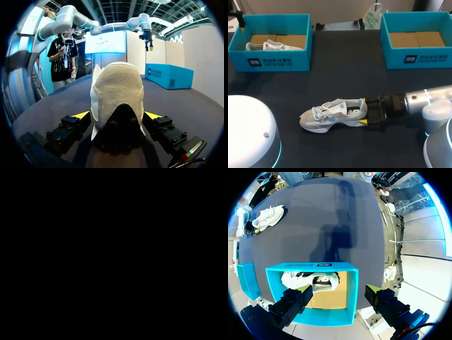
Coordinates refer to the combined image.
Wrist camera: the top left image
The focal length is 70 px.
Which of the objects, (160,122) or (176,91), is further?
(176,91)

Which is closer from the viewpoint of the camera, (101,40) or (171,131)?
(171,131)

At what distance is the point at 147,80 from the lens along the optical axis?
0.56 meters

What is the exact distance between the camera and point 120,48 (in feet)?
5.46

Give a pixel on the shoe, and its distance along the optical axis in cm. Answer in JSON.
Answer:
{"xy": [117, 94], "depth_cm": 6.6}

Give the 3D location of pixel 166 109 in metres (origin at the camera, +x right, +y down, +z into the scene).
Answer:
(0.150, 0.072, 0.180)

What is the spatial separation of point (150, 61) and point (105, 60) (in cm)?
144.9

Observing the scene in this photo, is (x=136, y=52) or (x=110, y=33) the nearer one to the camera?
(x=110, y=33)

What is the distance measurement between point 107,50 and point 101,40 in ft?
1.08

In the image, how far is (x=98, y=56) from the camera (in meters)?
2.13

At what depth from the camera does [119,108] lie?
6.3 cm

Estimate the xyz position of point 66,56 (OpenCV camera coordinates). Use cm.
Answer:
(-77.3, -44.6, 86.6)

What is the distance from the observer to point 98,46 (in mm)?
1614

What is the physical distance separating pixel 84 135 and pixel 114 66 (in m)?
0.13

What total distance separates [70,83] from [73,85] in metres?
0.07

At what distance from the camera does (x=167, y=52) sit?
1899mm

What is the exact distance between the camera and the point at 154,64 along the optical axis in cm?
47.4

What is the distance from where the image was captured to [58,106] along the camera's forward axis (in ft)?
0.61
